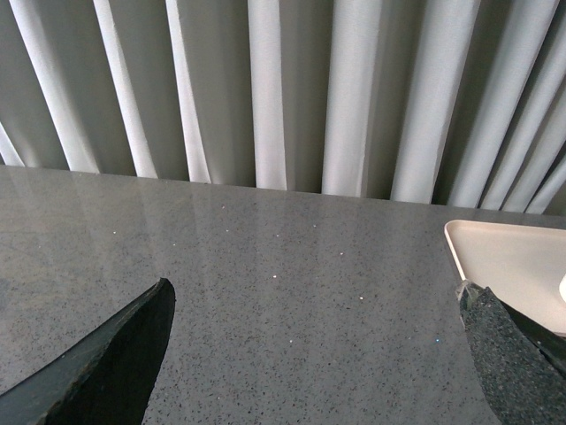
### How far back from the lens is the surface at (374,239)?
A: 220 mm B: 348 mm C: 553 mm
C

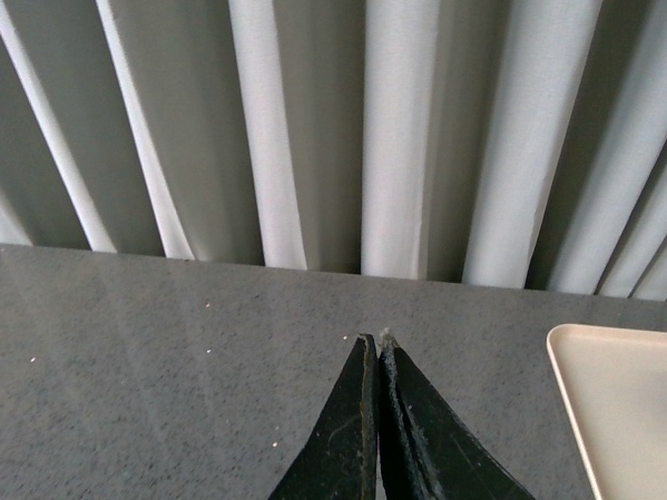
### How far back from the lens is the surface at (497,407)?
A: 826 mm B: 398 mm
B

